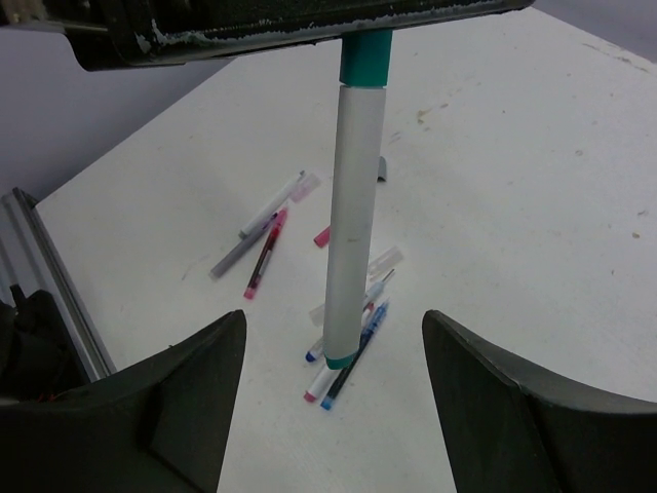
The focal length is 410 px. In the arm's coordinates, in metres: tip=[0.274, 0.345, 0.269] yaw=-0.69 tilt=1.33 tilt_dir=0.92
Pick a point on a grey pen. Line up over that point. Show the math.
Grey pen: pixel (257, 233)
Going straight down, the gripper lands at: (386, 388)
Error right in the picture ≈ -0.138 m
Error up in the picture ≈ 0.172 m
Picture right, in the arm's axes = (cos(yaw), sin(yaw)) = (cos(-0.69), sin(-0.69)) = (0.771, -0.637)
Picture up, in the arm's axes = (-sin(yaw), cos(yaw)) = (0.637, 0.771)
Move = error right × picture right + error up × picture up = -0.138 × (0.771, -0.637) + 0.172 × (0.637, 0.771) = (0.003, 0.221) m
New position = tip + move = (0.274, 0.345) + (0.003, 0.221) = (0.277, 0.566) m
Distance to move = √(0.003² + 0.221²) = 0.221 m
Lined up already (within 0.02 m)? 0.221 ≥ 0.02, so no
